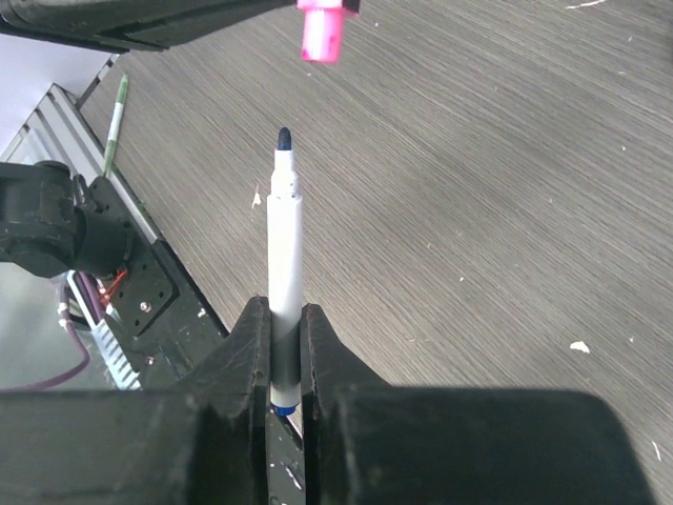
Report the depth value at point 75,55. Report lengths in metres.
0.599 m
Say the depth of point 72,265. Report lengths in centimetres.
39.7 cm
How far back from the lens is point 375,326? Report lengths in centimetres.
34.7 cm
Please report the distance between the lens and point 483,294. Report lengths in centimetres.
32.2 cm
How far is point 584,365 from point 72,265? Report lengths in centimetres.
41.3 cm
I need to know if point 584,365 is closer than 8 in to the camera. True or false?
false
